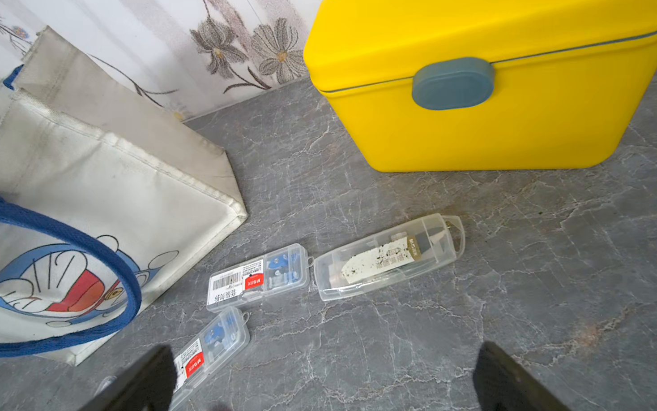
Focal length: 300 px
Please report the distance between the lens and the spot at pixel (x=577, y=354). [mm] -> 205mm or so.
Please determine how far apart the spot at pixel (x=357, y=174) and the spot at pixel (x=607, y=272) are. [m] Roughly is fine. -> roughly 0.22m
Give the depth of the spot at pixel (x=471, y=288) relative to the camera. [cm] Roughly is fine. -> It's 25cm away.
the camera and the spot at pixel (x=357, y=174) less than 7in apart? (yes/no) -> no
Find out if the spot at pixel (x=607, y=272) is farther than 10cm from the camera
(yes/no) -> yes
